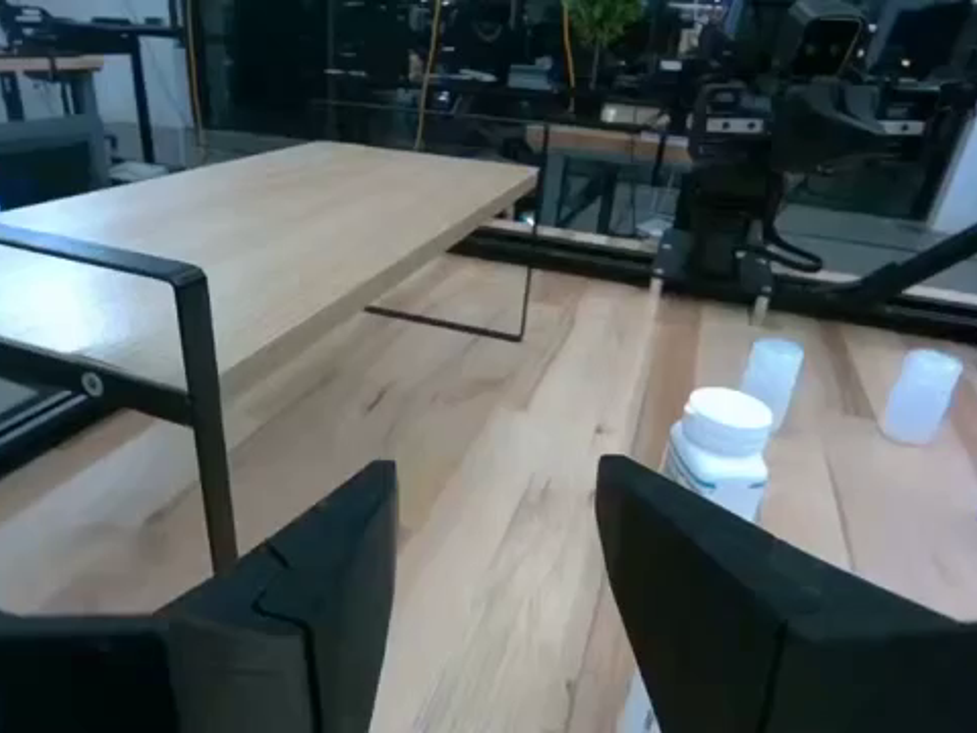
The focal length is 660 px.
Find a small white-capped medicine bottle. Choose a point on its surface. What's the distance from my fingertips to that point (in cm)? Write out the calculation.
Where the fingertips would meet: pixel (496, 489), depth: about 11.0 cm
Small white-capped medicine bottle: pixel (717, 465), depth: about 31.5 cm
Forward = object depth - fingertip depth = 31.5 - 11.0 = 20.5 cm
Right of the fingertips: about 12.5 cm
Down from the fingertips: about 2.5 cm
Straight-line distance = sqrt(forward^2 + right^2 + down^2) = sqrt(20.5^2 + 12.5^2 + 2.5^2) = 24.1 cm
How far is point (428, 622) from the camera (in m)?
0.299
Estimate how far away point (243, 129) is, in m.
4.817
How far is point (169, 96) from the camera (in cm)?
439.4
